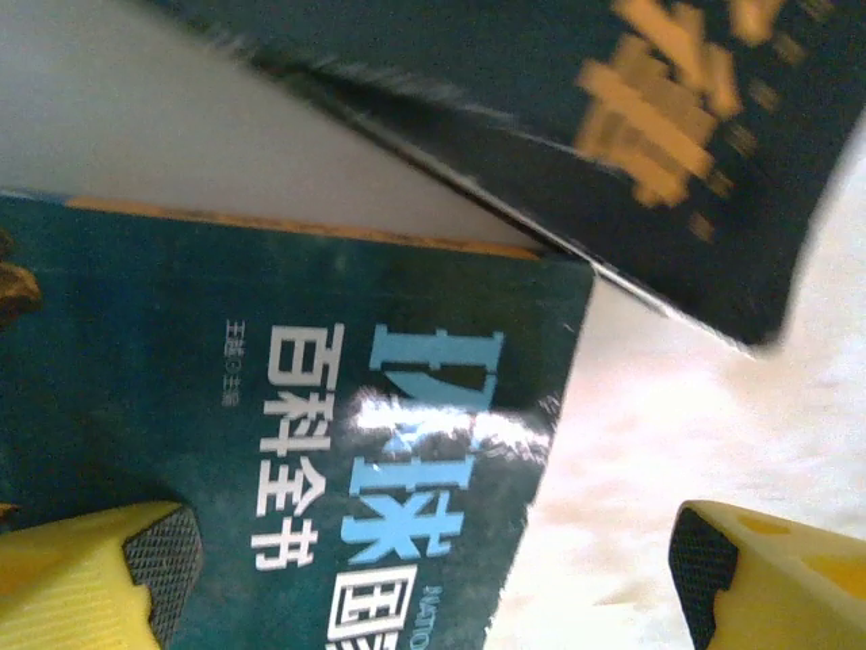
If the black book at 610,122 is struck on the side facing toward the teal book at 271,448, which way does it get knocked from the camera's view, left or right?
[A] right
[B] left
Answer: A
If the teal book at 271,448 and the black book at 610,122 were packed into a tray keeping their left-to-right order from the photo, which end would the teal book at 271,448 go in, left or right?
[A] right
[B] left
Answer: B
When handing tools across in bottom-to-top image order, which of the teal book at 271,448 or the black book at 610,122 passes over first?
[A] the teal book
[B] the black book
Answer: A
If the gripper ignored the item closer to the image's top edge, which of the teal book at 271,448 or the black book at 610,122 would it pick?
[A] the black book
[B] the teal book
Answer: B
